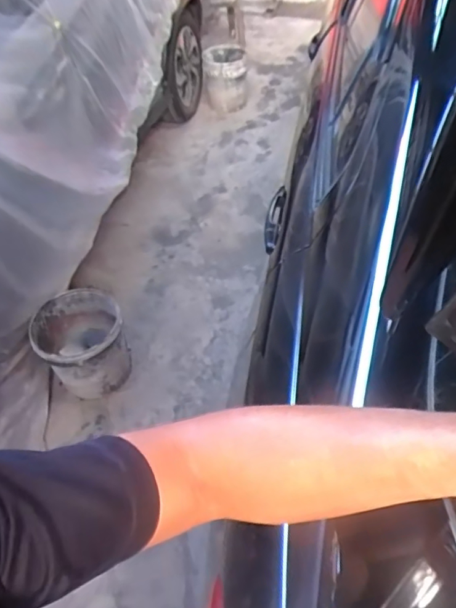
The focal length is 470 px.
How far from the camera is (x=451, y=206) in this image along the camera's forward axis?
0.817ft

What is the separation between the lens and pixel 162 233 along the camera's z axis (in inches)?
86.03

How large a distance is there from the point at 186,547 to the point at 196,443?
1152 millimetres

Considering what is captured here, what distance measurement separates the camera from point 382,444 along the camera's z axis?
27.2cm

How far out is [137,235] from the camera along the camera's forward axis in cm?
217.7

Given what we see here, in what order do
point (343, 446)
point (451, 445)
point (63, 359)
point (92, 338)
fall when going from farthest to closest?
point (92, 338)
point (63, 359)
point (343, 446)
point (451, 445)

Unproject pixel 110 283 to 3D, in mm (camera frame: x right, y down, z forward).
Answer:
(-504, -89, 2009)

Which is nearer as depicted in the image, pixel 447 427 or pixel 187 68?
pixel 447 427

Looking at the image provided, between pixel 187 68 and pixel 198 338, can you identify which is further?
pixel 187 68

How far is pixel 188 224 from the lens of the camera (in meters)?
2.191

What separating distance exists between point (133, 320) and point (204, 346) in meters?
0.322

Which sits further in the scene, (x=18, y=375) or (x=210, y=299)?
(x=210, y=299)

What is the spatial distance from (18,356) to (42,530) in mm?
1345

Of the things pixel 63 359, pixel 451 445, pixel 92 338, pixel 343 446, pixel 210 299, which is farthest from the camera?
pixel 210 299

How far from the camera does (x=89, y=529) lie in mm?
279

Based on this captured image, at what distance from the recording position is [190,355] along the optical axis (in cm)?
178.2

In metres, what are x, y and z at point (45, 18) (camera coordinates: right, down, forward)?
(-0.567, -0.885, 1.453)

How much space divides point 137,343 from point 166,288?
0.879ft

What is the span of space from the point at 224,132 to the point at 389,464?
257.6cm

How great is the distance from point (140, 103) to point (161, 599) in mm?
1774

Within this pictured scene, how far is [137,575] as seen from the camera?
128.4 centimetres

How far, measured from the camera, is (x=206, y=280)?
2018 millimetres

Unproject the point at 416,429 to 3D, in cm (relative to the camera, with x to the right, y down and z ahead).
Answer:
(10.5, 7.0, 26.1)
